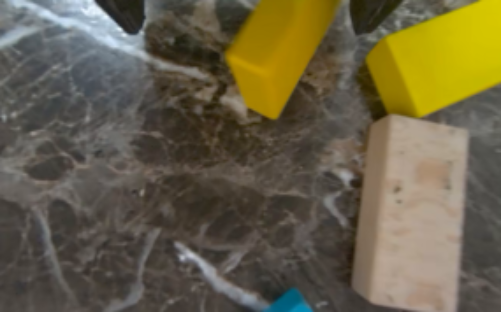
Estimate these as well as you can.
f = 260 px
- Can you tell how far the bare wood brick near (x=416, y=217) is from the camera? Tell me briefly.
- In this image, the depth of the bare wood brick near (x=416, y=217) is roughly 3.3 inches.
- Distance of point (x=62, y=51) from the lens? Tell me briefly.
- The depth of point (x=62, y=51) is 4.0 inches.
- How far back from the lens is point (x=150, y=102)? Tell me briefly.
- Point (x=150, y=102) sits 3.9 inches from the camera.
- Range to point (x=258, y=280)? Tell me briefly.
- In camera coordinates, point (x=258, y=280) has a depth of 3.7 inches.
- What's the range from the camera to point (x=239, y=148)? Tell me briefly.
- Relative to the camera, point (x=239, y=148) sits at a depth of 3.9 inches.
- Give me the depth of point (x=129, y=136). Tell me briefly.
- The range from the camera to point (x=129, y=136) is 3.8 inches.
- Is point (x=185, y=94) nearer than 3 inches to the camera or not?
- Nope.
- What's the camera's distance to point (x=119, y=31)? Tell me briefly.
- The distance from the camera to point (x=119, y=31) is 4.1 inches.
